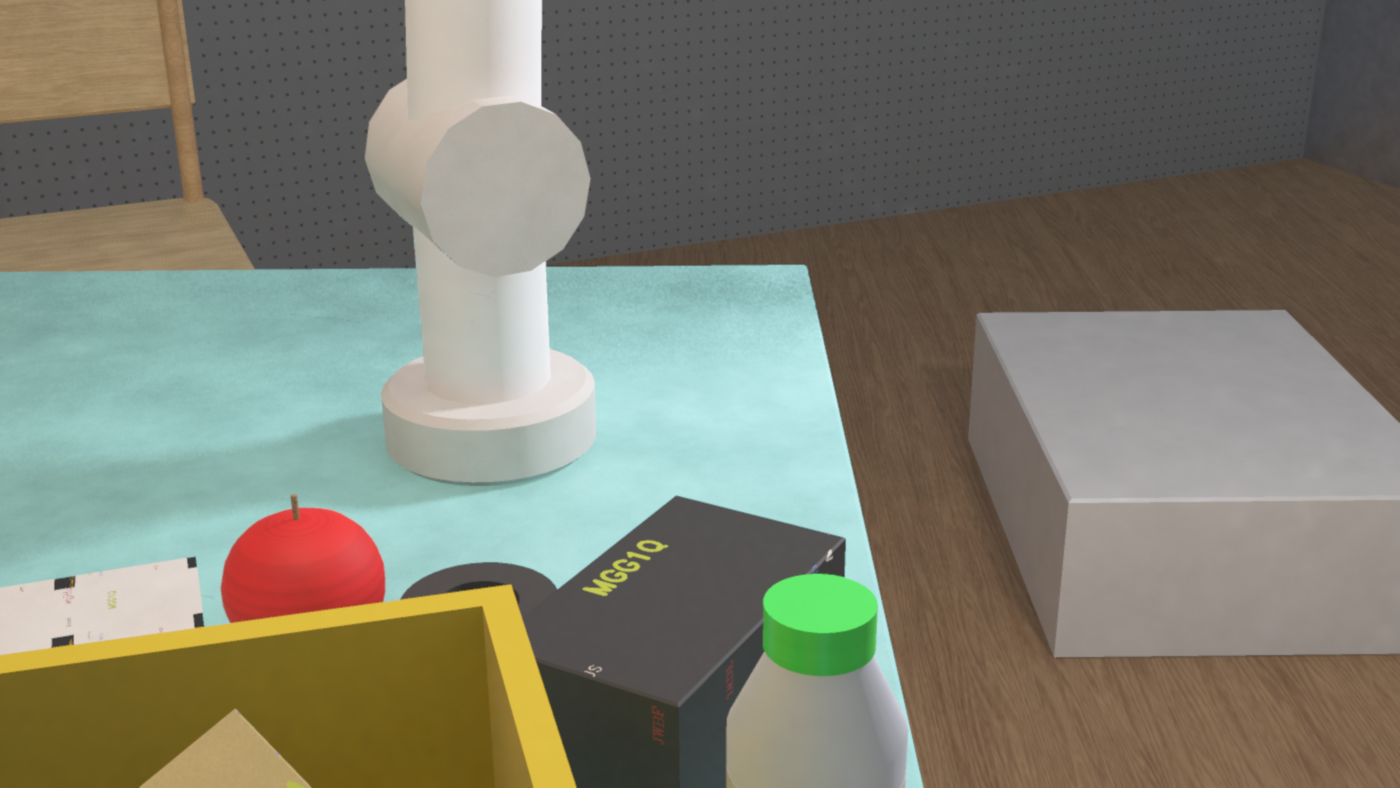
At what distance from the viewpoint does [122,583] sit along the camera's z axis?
2.224 feet

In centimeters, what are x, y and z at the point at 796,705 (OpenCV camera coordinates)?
(2.5, 8.1, 41.2)

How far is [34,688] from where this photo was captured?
402mm

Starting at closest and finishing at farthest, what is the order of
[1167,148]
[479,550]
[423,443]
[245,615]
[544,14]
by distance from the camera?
[245,615] < [479,550] < [423,443] < [544,14] < [1167,148]

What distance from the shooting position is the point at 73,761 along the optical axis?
41.3 cm

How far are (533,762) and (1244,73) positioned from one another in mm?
4140

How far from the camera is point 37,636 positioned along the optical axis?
2.097 ft

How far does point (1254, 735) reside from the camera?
1890 mm

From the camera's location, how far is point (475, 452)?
2.462ft

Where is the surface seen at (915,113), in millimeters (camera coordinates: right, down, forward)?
(511, -665, 3767)

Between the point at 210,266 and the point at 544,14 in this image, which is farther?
the point at 544,14

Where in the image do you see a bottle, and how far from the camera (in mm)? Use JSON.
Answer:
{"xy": [817, 695], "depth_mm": 410}

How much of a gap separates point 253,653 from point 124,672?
0.032 meters

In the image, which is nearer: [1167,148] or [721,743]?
[721,743]

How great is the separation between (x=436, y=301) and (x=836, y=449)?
8.31 inches

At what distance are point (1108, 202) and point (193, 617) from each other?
355.2 centimetres

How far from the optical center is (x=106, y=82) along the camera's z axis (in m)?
2.259

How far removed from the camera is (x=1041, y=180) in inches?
157.01
